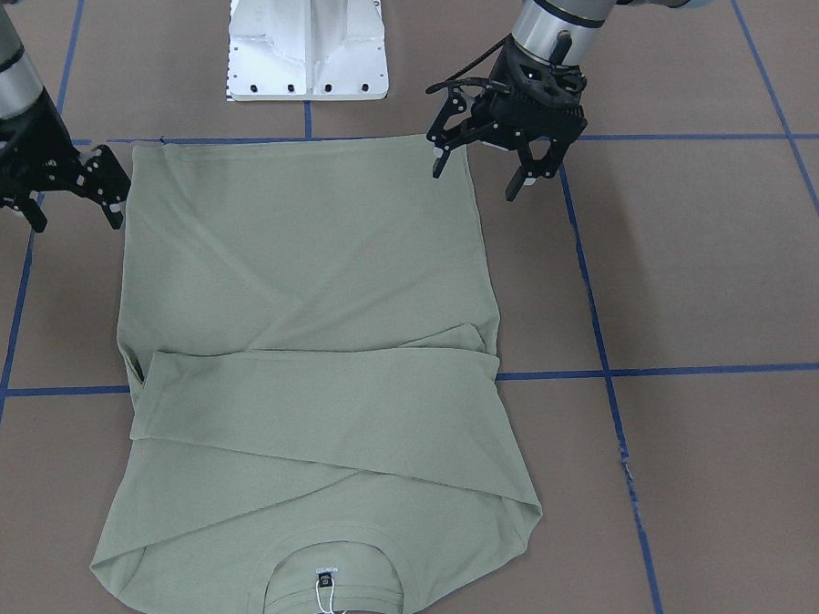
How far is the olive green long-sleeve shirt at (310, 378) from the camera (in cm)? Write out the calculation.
True size ≈ 48.3 cm
Opposite edges: (123, 378), (496, 378)
Size in pixels = 496 - 123 = 373 px
Focal length ≈ 630 px
Distance = focal length · true size / size in pixels = 630 · 48.3 / 373 = 81.6 cm
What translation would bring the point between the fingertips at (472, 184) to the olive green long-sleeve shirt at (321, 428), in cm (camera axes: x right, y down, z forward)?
-18.0, 29.9, 6.6
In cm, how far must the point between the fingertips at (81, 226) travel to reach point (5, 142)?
16.9
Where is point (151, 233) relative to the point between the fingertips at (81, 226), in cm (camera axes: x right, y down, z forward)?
2.2, -1.1, 18.4
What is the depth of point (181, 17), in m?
1.10
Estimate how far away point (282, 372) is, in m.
0.82
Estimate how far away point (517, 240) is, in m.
0.94
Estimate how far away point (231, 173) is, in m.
0.96
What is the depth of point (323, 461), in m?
0.78
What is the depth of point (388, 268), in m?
0.91
